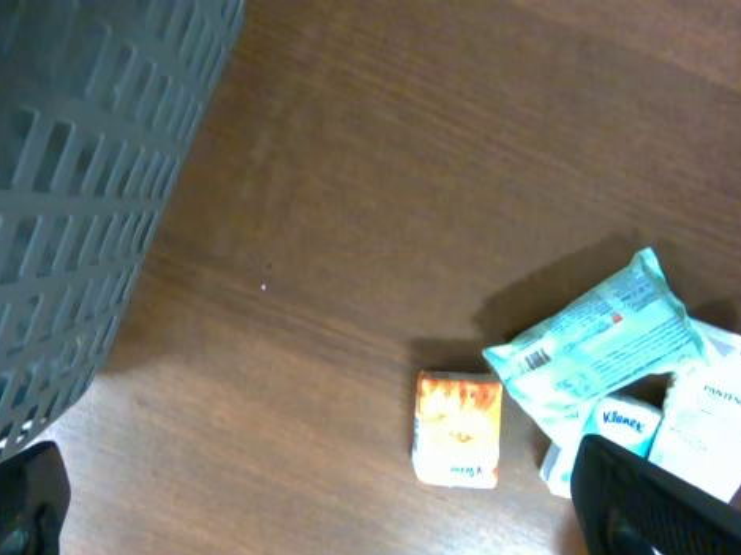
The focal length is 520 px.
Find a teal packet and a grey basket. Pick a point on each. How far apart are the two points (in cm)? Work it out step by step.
Teal packet: at (623, 334), depth: about 31.7 cm
Grey basket: at (18, 108), depth: about 16.0 cm
Offset across the image: about 29.5 cm
Depth offset = 31.7 - 16.0 = 15.7 cm
Total distance = sqrt(offset across the image^2 + depth offset^2) = sqrt(29.5^2 + 15.7^2) = 33.4 cm
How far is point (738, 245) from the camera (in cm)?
34.1
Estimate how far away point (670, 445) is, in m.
0.324
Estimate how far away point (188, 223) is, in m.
0.377
